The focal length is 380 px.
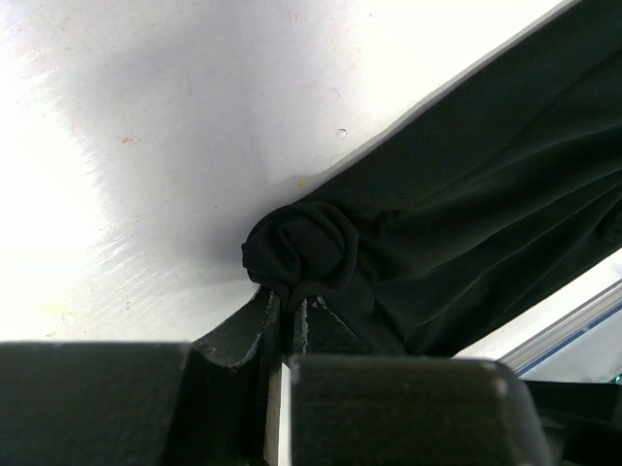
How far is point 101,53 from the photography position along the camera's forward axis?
8.5cm

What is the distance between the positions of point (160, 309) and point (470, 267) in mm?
152

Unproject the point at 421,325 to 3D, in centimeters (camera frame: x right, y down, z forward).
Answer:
(6.5, 5.2, 21.9)

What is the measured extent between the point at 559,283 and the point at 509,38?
0.20 m

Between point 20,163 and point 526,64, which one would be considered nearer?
point 20,163

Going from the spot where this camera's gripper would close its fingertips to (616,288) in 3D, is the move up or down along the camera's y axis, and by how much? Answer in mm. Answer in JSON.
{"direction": "down", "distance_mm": 34}

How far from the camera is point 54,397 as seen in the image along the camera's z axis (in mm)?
31

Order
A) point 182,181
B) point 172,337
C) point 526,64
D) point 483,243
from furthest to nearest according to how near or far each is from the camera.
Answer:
point 483,243, point 172,337, point 526,64, point 182,181

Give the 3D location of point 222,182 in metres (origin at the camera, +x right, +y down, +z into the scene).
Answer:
(-0.027, -0.017, 0.119)

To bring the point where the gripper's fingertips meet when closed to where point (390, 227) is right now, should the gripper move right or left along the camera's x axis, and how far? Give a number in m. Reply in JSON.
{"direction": "right", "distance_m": 0.039}

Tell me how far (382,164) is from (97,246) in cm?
9.8

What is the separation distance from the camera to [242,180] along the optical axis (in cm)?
12.1

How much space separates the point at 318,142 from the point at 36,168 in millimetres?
78

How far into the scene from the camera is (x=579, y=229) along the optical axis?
222mm

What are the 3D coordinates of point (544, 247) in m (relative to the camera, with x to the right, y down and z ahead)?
(0.140, 0.007, 0.224)

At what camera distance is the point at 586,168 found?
0.576ft

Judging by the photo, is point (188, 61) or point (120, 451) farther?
point (188, 61)

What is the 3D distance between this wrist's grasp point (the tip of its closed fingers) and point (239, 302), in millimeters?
27

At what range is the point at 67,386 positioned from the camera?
0.104ft

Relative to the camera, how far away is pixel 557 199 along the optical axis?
0.627 feet

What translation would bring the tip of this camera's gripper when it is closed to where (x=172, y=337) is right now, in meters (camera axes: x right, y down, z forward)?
(-0.050, 0.024, 0.006)

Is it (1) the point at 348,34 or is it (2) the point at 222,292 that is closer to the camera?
(1) the point at 348,34

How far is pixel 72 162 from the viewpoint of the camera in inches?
3.81

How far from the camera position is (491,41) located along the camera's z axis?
126 millimetres

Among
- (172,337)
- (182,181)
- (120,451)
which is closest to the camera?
(120,451)

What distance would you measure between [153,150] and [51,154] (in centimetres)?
2.4

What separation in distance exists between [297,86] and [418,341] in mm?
177
